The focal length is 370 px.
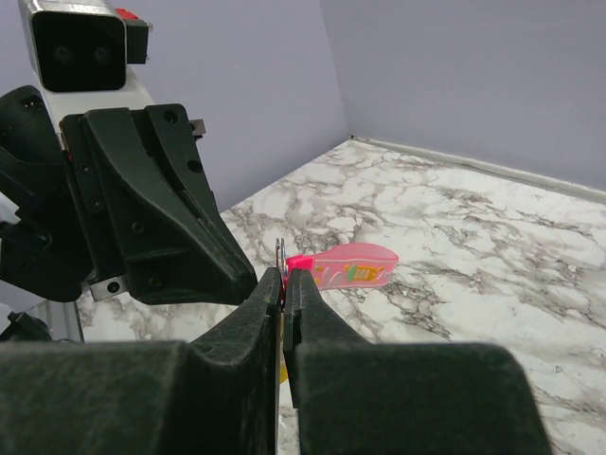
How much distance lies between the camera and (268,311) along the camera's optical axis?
0.098 meters

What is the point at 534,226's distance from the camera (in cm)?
53.2

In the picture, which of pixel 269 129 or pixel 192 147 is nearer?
pixel 192 147

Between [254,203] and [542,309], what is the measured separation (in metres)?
0.565

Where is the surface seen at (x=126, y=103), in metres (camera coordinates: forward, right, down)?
(0.205, -0.099, -0.070)

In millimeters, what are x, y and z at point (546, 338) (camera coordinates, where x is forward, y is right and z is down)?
(394, 259, 117)

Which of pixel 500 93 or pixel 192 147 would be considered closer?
pixel 192 147

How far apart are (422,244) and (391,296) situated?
112 mm

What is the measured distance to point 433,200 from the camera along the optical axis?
64.8 centimetres

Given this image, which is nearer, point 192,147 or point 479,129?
point 192,147

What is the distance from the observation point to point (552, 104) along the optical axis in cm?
55.7

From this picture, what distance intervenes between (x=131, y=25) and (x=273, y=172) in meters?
0.717

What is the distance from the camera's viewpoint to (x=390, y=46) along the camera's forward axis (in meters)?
0.745

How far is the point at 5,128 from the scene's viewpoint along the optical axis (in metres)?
0.209

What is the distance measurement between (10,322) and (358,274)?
1.529 feet

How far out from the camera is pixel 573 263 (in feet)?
1.521

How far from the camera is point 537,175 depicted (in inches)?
24.67
